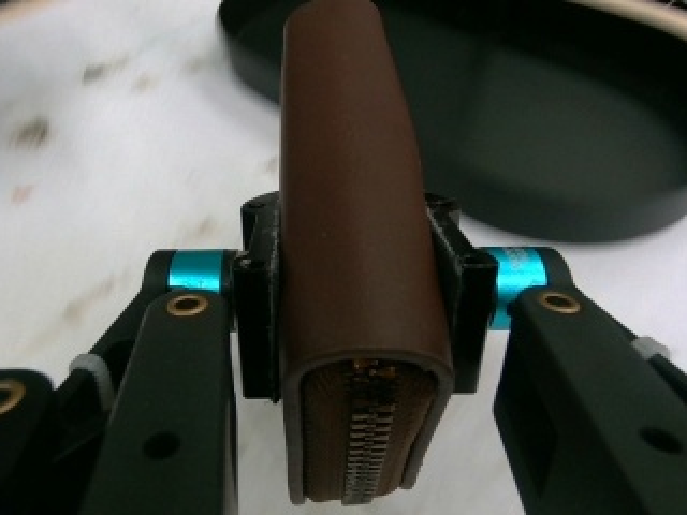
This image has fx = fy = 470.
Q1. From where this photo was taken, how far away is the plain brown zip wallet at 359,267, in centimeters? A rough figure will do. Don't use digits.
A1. eight centimetres

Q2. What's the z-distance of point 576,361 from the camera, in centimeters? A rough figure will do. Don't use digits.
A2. seven centimetres

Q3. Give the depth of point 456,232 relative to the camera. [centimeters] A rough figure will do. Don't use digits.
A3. nine centimetres

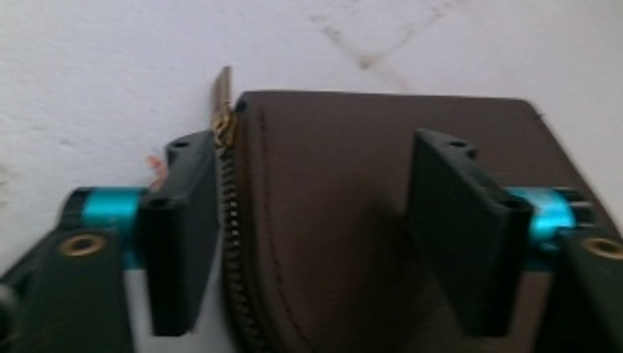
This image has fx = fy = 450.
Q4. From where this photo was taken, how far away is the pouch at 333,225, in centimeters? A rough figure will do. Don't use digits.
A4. twelve centimetres

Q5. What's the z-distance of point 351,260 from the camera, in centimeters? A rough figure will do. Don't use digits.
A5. eleven centimetres

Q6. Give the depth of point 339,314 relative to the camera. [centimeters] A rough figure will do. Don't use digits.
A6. ten centimetres

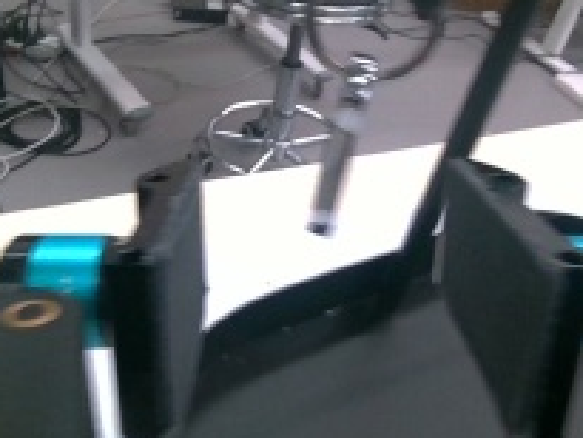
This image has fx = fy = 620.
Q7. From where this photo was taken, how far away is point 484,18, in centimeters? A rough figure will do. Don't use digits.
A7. two hundred fifty-eight centimetres

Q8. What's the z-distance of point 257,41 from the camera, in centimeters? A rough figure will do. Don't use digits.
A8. one hundred ninety-six centimetres

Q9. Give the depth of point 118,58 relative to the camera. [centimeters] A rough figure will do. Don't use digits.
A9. one hundred seventy-five centimetres

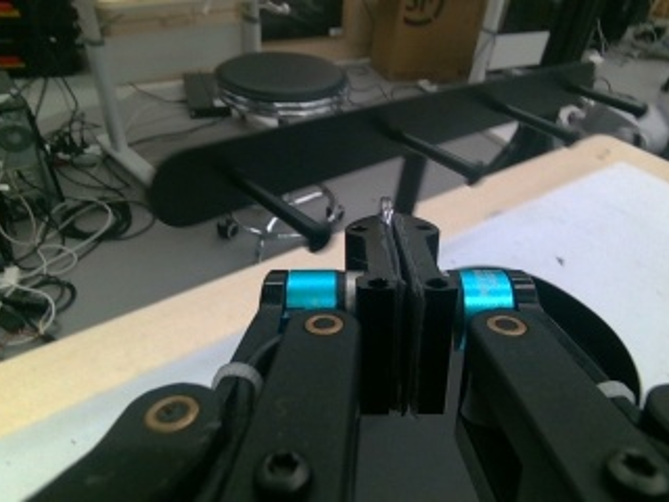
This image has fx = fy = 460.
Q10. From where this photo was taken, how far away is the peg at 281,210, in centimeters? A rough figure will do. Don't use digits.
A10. twelve centimetres

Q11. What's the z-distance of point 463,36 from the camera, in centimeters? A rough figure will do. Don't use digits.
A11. two hundred forty-seven centimetres

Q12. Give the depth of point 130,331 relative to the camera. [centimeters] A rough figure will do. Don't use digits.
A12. thirty-three centimetres

